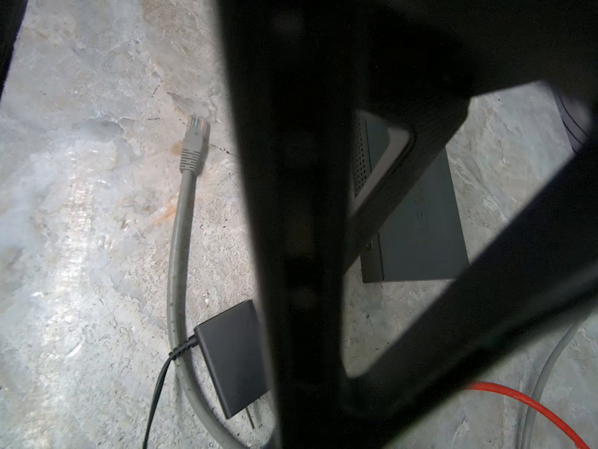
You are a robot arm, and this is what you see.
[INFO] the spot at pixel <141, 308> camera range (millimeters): 160
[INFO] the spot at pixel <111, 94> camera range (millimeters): 185
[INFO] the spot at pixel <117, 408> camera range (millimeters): 145
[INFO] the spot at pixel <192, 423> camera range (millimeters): 153
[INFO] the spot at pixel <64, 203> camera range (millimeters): 161
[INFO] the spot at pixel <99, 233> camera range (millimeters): 163
